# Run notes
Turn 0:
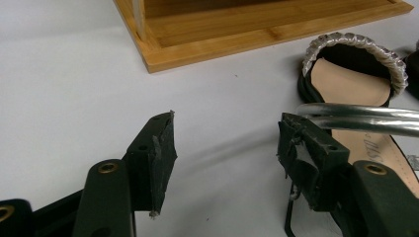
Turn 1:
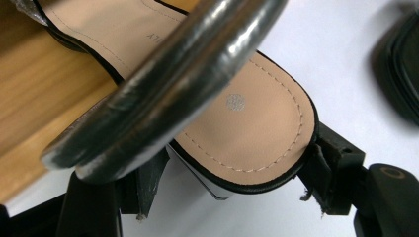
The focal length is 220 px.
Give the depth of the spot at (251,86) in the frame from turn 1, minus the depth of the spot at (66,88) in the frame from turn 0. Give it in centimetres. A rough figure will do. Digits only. -10
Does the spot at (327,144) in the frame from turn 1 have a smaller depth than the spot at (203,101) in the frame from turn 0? Yes.
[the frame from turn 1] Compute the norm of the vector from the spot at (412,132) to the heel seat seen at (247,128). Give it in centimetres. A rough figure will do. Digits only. 16
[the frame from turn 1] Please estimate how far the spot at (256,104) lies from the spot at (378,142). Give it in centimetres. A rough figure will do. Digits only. 13
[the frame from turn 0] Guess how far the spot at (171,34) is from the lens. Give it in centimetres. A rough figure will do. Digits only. 23
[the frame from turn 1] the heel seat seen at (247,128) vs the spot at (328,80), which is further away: spot at (328,80)
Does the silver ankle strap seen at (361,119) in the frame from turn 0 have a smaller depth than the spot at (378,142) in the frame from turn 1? Yes.
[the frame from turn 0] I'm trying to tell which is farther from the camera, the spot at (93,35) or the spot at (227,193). spot at (93,35)
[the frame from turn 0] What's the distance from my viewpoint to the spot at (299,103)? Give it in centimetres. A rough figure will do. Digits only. 21
